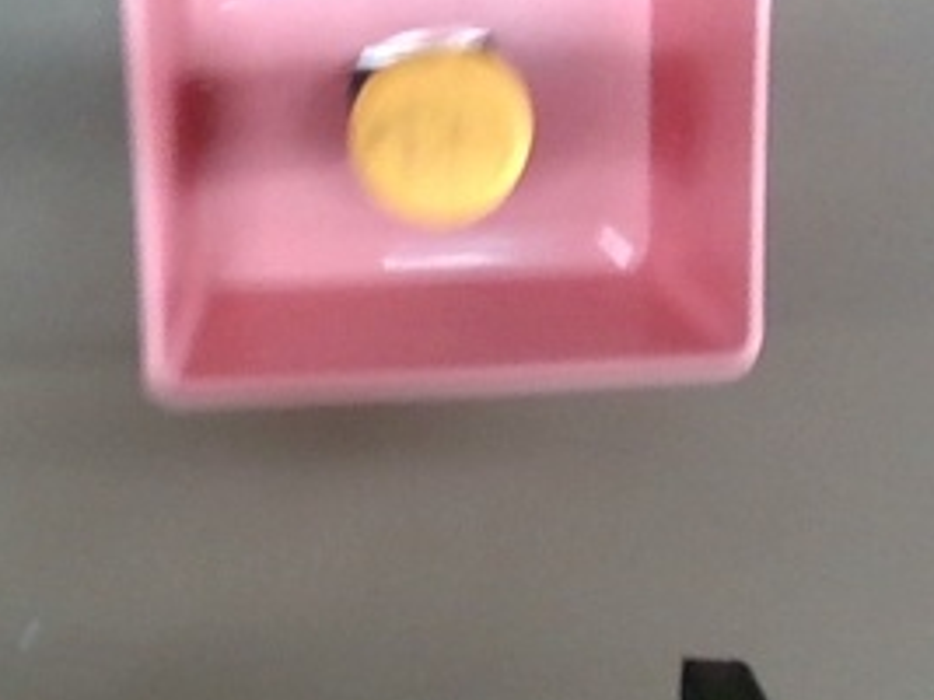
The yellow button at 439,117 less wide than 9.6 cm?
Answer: Yes
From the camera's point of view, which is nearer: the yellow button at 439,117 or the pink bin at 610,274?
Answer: The yellow button
